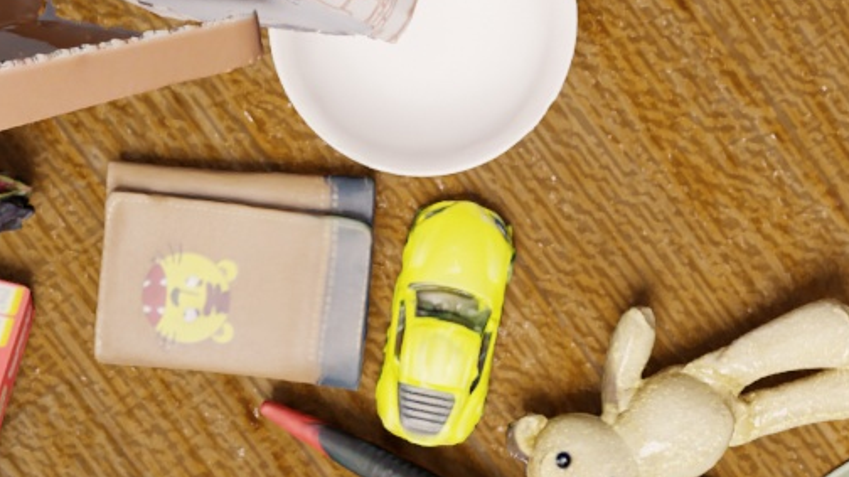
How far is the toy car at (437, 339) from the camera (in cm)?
65.1
